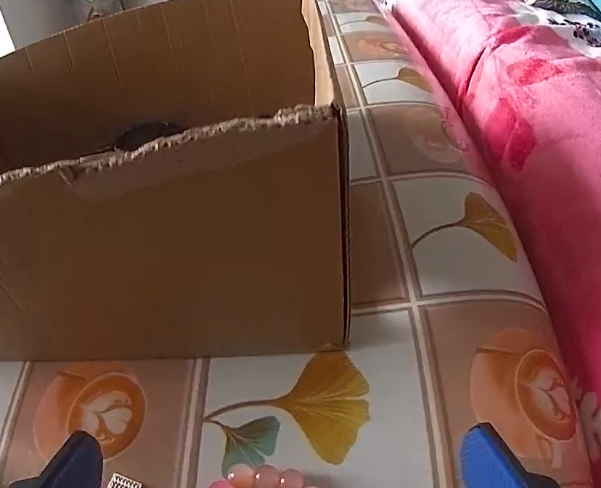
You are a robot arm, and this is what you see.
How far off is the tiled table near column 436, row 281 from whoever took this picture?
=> 0.215 m.
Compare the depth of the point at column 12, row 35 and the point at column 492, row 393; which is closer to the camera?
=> The point at column 492, row 393.
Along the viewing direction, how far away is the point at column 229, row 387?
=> 0.187 m.
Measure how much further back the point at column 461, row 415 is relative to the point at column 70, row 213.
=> 0.031 m.
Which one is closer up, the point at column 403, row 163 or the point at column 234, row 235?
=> The point at column 234, row 235.
